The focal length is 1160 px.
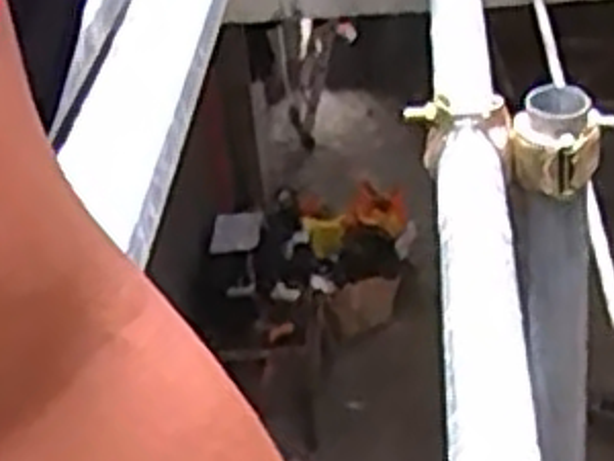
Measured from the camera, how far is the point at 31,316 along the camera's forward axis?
30.0cm

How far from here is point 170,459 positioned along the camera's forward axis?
32.8 centimetres

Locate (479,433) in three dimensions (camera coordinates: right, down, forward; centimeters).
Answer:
(9.1, 10.6, 61.2)

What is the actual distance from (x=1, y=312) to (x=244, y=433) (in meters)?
0.083

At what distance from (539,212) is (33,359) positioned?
66.5 centimetres

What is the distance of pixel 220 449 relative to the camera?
33.5 cm

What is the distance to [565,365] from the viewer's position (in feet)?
3.225

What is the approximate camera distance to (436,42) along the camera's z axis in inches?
43.65

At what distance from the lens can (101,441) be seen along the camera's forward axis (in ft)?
1.064

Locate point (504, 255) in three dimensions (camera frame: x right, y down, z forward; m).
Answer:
(0.128, 0.016, 0.752)

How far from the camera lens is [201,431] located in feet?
1.085

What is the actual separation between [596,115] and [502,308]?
0.799ft

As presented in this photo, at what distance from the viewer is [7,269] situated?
29.4 cm

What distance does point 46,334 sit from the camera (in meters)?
0.305

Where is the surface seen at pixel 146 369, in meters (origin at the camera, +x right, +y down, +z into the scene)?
(-0.042, 0.037, 0.328)
